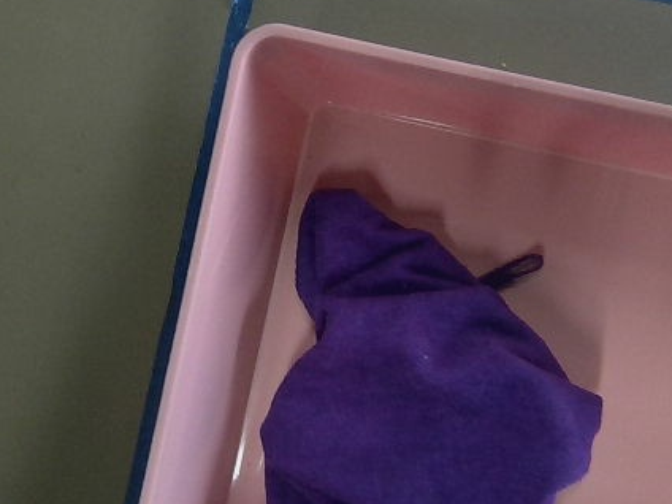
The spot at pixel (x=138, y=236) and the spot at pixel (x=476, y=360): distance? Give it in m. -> approximately 0.173 metres
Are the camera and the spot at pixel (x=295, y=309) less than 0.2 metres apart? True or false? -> false
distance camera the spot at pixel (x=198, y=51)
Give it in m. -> approximately 0.351 metres
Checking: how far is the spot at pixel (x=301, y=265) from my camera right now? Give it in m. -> approximately 0.335 metres
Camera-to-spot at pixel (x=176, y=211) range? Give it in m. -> approximately 0.356 metres
